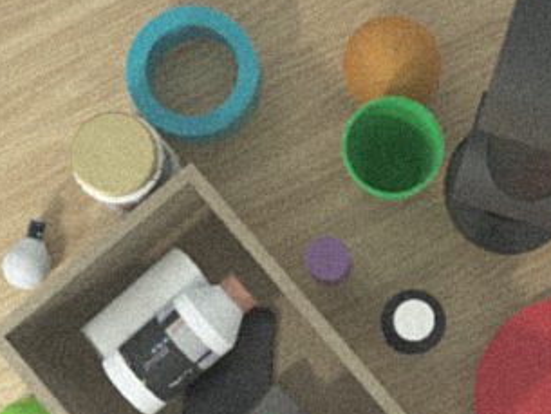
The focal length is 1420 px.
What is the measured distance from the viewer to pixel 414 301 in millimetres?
1074

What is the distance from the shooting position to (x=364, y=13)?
121.8 cm

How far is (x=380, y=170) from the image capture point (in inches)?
47.09

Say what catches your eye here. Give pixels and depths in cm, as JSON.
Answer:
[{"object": "phone", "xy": [226, 404], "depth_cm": 117.4}, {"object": "jar", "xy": [121, 159], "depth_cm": 108.7}, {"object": "bottle", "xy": [412, 322], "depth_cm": 107.2}]

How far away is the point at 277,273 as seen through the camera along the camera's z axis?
42.34 inches

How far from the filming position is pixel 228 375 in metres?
1.18
